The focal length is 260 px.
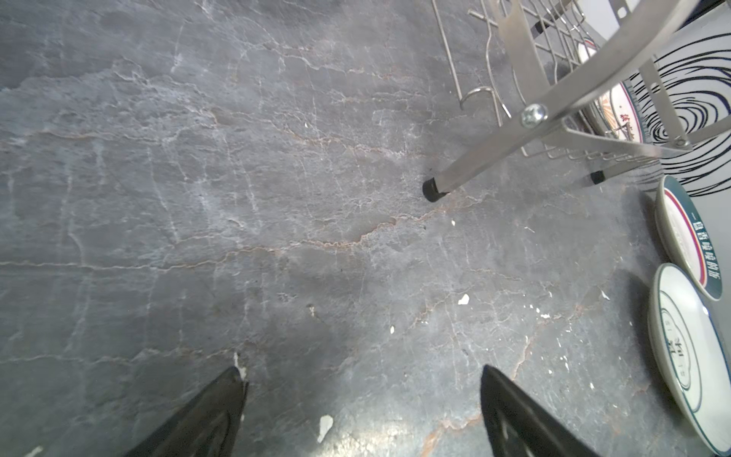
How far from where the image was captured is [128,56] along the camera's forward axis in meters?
0.12

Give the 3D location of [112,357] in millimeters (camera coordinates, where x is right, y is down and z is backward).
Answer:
(-93, 43, -94)

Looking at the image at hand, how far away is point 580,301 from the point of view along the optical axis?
0.840ft

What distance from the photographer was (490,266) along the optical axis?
0.674 ft

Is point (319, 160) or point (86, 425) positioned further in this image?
point (319, 160)

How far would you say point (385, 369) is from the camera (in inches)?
5.63

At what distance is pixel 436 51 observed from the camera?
242 mm

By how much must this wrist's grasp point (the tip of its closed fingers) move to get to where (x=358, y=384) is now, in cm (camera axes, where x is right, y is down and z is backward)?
(-0.2, 2.3, -4.0)

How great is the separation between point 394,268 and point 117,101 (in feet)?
0.52

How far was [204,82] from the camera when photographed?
134 mm

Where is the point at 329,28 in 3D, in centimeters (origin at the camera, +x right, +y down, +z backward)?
(-2.4, -13.8, -18.5)

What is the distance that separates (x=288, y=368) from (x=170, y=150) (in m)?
0.11

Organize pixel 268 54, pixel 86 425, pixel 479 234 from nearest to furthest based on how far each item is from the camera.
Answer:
pixel 86 425 → pixel 268 54 → pixel 479 234

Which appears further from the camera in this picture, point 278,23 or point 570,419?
point 570,419

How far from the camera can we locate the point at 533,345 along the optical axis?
0.677 ft

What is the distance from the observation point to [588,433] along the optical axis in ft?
0.70

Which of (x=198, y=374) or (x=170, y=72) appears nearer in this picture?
(x=198, y=374)

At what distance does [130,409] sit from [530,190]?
322mm

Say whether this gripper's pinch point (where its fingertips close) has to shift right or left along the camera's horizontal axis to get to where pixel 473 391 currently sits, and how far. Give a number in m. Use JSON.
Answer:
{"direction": "right", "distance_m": 0.073}

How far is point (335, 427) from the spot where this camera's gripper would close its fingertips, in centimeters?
4.9

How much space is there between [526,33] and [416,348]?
17.1 cm

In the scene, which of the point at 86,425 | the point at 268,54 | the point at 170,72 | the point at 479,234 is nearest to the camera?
the point at 86,425

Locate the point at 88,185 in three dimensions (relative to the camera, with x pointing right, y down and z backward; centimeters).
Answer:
(-11.1, -1.8, -10.3)

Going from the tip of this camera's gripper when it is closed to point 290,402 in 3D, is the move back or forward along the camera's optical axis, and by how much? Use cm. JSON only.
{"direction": "forward", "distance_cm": 2.3}

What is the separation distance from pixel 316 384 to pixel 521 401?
0.290ft

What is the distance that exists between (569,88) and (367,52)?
14.3cm

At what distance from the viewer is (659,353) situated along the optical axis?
11.12 inches
